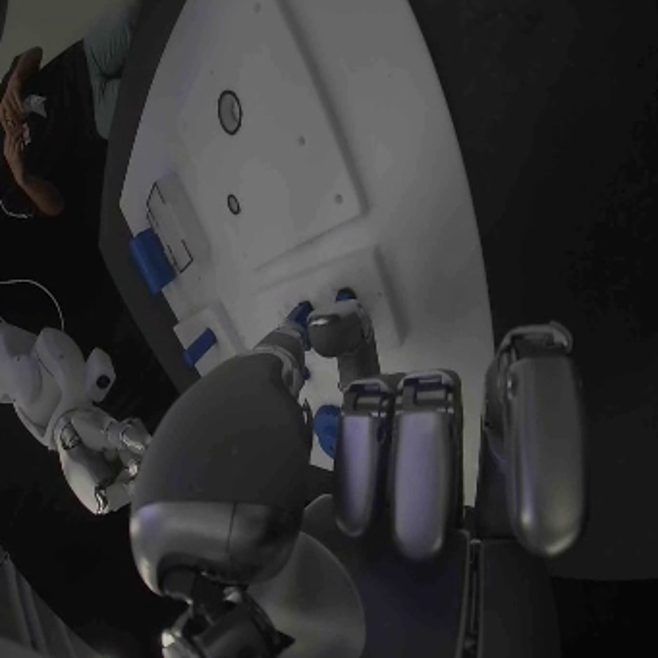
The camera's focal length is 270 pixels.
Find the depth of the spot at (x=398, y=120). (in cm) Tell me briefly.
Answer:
Roughly 10.1 cm from the viewpoint.
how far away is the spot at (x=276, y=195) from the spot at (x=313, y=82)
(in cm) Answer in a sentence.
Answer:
I'd say 5.7 cm.
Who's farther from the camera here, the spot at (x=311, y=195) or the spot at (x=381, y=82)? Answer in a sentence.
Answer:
It would be the spot at (x=311, y=195).
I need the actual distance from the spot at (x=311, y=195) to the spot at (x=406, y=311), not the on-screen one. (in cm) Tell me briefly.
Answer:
Best guess: 7.5 cm.
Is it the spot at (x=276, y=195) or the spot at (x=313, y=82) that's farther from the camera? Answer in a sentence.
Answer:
The spot at (x=276, y=195) is further.
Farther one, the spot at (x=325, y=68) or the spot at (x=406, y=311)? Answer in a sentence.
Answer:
The spot at (x=406, y=311) is more distant.
